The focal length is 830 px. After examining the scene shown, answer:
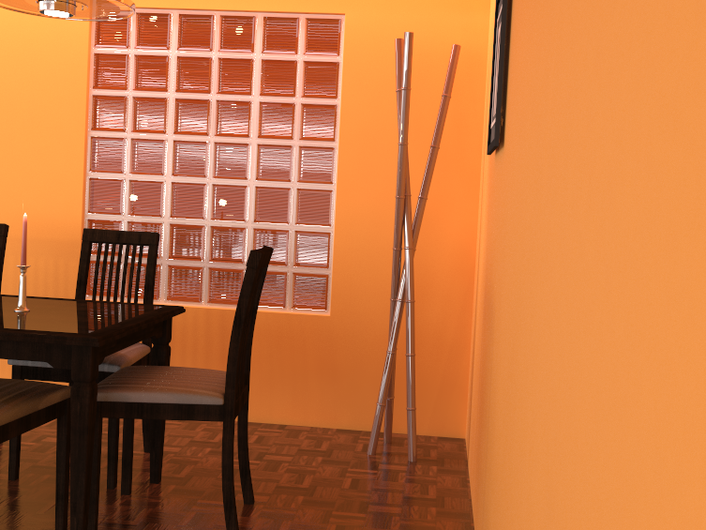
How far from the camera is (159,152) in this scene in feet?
11.5

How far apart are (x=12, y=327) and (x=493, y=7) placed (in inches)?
78.3

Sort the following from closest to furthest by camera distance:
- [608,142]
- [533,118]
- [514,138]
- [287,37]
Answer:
[608,142] < [533,118] < [514,138] < [287,37]

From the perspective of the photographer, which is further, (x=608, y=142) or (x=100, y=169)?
(x=100, y=169)

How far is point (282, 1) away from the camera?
3.40 m

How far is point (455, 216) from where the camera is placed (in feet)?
11.1

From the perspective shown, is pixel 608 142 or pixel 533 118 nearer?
pixel 608 142

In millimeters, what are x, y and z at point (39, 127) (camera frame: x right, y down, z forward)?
(-1334, -588, 3546)

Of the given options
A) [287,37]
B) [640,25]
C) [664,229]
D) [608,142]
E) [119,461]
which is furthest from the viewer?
[287,37]

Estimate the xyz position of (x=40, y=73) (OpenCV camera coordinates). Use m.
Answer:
(-1.33, -0.81, 3.53)

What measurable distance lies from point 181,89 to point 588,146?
2867mm

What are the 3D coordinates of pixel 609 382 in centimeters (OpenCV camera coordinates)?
(21, 10, 70)

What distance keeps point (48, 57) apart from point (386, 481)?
2245mm

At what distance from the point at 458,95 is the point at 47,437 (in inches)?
81.8

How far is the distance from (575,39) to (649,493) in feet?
1.99

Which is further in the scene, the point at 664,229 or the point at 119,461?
the point at 119,461

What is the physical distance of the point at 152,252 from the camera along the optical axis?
301cm

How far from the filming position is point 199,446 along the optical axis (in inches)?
125

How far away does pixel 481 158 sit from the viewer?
11.0ft

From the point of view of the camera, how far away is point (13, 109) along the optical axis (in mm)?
3554

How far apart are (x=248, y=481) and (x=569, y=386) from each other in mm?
1853

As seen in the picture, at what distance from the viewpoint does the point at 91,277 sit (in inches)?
141

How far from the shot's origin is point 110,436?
2.65 meters
